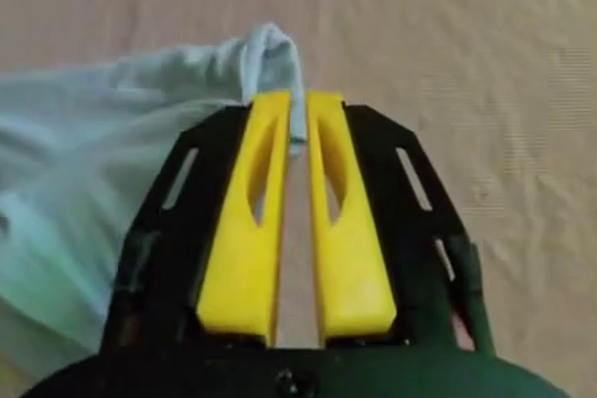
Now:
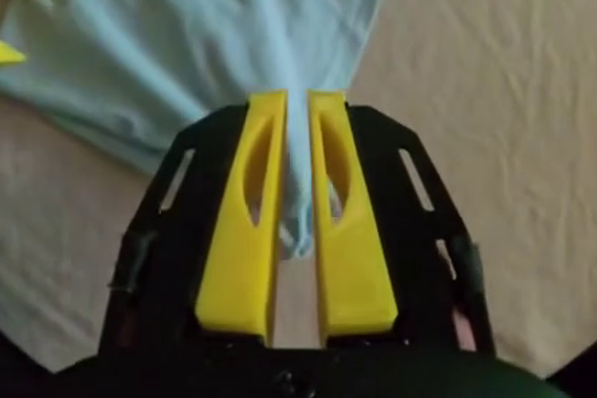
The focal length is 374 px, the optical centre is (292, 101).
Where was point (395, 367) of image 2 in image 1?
on the gripper
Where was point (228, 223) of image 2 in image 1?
moved
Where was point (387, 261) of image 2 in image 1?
on the gripper
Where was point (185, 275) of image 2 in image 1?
on the gripper
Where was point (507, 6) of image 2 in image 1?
[471, 144]
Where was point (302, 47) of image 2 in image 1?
hidden
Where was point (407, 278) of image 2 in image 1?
on the gripper
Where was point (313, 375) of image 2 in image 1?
on the gripper
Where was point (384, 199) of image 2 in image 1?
on the gripper
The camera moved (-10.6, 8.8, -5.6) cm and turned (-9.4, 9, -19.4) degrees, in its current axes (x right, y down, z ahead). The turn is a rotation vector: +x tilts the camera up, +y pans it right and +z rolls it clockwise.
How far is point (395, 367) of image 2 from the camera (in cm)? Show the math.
Match in image 1: it moves with the camera, so can't triangulate
Depth ~ 4.6 cm
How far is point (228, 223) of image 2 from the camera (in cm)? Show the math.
Match in image 1: it moved, so can't triangulate
Depth ~ 7.5 cm
